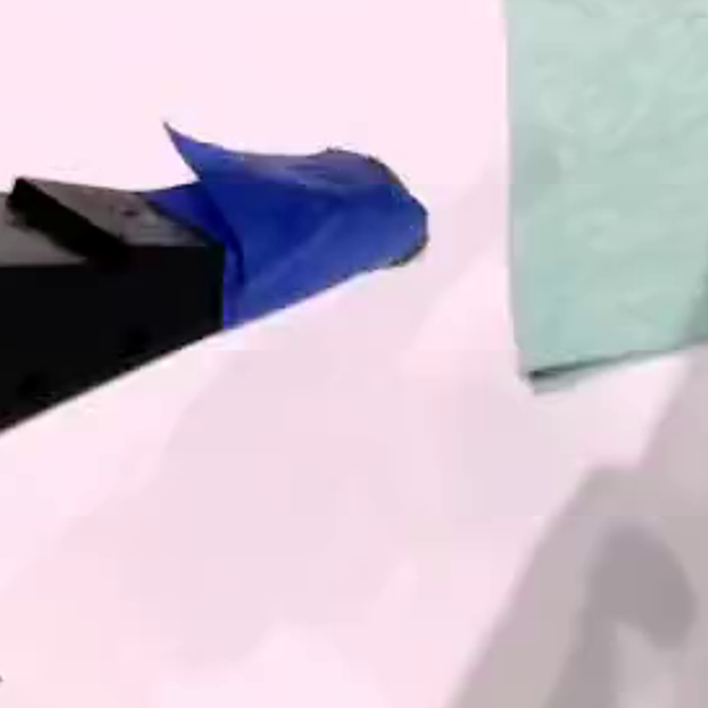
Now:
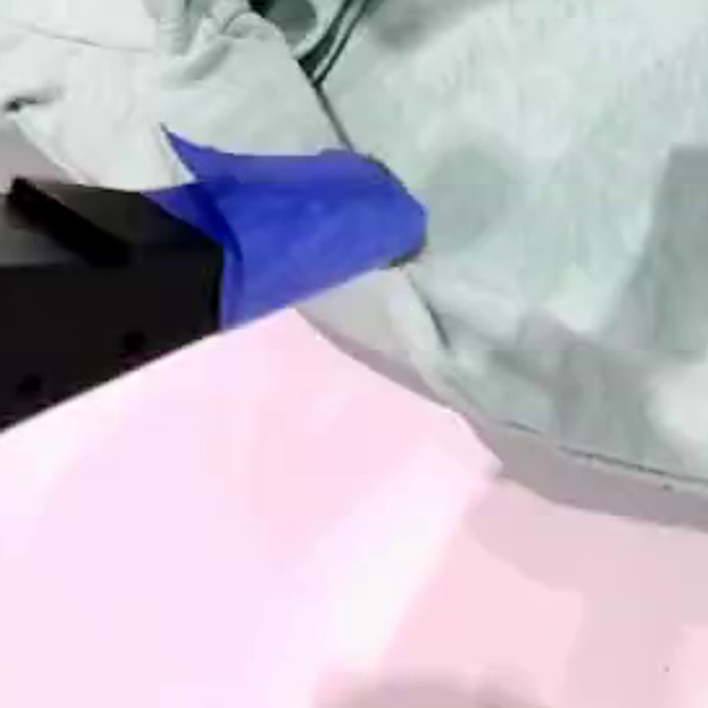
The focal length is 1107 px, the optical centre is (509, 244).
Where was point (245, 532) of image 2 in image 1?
out of view
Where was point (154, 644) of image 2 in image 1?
out of view
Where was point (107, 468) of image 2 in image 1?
out of view
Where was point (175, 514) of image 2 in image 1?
out of view
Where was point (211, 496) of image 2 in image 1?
out of view
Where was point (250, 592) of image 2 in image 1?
out of view
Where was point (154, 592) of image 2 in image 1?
out of view
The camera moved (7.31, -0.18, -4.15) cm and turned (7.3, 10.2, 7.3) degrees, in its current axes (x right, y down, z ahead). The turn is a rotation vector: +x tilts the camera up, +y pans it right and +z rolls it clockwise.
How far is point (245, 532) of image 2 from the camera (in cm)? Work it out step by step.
Match in image 1: out of view, so can't triangulate
Estimated depth ≈ 17.1 cm
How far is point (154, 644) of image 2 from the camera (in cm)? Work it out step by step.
Match in image 1: out of view, so can't triangulate
Estimated depth ≈ 17.4 cm
